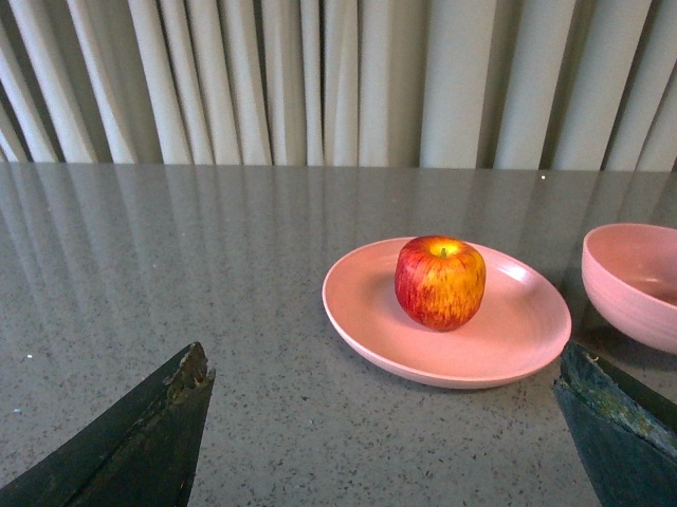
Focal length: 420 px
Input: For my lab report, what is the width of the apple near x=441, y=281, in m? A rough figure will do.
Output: 0.07 metres
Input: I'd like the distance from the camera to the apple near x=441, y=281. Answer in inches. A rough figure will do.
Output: 12 inches
